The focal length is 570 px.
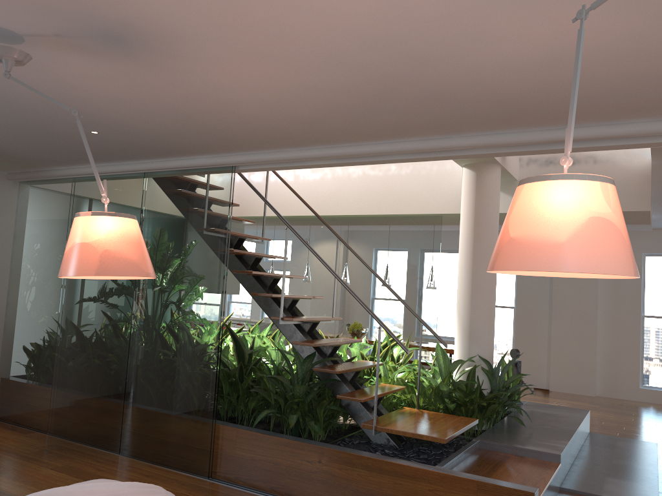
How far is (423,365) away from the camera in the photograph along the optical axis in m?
5.97

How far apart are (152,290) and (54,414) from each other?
1.55 metres

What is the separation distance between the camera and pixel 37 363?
17.1ft

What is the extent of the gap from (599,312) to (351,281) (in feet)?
16.7

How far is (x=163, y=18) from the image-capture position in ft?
6.87

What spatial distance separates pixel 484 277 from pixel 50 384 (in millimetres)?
3914

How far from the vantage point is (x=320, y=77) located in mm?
2576

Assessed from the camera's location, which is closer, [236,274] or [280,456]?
[280,456]

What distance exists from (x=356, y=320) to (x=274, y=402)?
92.8 inches

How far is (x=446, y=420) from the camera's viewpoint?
4.08 meters

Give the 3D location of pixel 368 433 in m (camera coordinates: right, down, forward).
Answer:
(0.27, 1.32, 4.07)

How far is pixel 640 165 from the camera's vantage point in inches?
198

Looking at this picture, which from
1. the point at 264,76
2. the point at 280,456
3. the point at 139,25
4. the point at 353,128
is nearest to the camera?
the point at 139,25

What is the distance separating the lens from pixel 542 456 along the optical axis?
4031 mm

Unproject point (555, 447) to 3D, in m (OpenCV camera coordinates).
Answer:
(1.63, 1.45, 4.16)

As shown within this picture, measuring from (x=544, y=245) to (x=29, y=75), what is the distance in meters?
2.58

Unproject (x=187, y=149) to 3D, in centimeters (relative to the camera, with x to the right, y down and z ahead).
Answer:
(-103, -71, 411)

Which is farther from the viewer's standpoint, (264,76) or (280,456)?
(280,456)

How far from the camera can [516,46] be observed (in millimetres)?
2142

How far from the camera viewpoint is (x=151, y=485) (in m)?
2.34

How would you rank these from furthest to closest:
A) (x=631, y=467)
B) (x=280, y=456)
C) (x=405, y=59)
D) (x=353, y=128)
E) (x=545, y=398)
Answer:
(x=545, y=398) > (x=631, y=467) > (x=280, y=456) > (x=353, y=128) > (x=405, y=59)

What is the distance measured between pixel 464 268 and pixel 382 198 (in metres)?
1.63

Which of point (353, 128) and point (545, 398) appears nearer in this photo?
point (353, 128)
